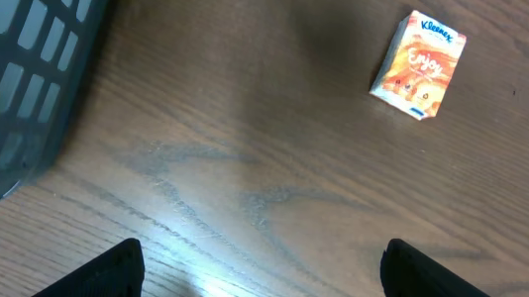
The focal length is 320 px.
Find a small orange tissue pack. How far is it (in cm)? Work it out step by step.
Location: (411, 83)
Endpoints: (400, 109), (438, 22)
Size in pixels = √((438 − 400)² + (109 − 22)²) = 95 px
True size ≈ 7.5 cm
Distance = focal length × true size / size in pixels = 320 × 7.5 / 95 = 25.3 cm
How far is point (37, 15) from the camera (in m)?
0.168
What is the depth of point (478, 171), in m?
0.277
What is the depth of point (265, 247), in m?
0.260
